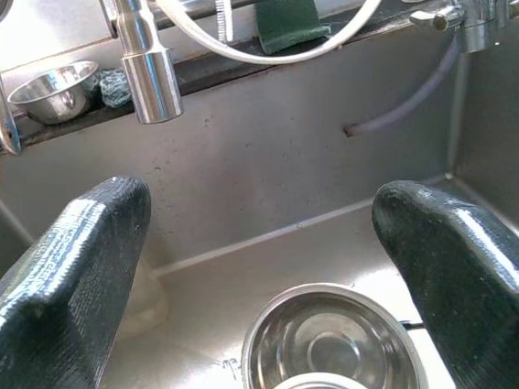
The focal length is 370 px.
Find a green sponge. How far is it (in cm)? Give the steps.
Location: (290, 22)
Endpoints: (259, 30), (317, 11)
Size in the image = sqrt((317 - 259)^2 + (30 - 11)^2) = 61 px
True size ≈ 6.2 cm
Depth = focal length * true size / size in the image = 370 * 6.2 / 61 = 37.6 cm
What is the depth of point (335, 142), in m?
0.40
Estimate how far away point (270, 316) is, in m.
0.34
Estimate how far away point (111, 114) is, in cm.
33.7
